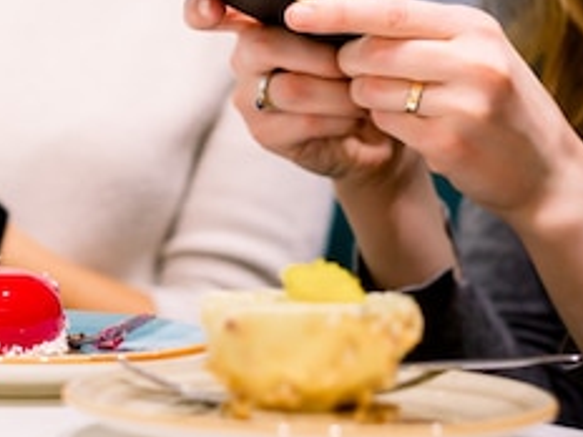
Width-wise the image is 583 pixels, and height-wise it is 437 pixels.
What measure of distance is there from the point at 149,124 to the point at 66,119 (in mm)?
102

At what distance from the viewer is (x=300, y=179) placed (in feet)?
6.89

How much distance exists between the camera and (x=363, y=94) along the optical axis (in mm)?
1103

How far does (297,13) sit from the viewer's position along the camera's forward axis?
3.40ft

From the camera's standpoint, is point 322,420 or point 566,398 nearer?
point 322,420

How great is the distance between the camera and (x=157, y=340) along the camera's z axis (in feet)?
3.57

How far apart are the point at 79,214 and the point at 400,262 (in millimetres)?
818

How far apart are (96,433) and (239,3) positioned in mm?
338

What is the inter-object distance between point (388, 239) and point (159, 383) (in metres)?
0.49

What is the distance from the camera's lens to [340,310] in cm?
82

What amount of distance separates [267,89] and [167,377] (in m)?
0.34

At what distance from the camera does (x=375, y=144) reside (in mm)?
1296

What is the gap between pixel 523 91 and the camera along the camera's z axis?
1.08 meters

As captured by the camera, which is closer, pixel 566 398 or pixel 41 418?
pixel 41 418

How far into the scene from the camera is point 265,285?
2.00 meters

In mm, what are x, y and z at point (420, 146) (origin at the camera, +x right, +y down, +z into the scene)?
(82, -45, 1123)

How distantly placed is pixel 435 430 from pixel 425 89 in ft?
1.18

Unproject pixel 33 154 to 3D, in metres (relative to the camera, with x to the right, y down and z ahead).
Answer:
(-0.30, -0.08, 2.11)

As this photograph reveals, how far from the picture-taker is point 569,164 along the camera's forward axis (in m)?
1.13

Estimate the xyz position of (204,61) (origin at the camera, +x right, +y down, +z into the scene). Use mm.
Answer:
(-103, -186, 2103)
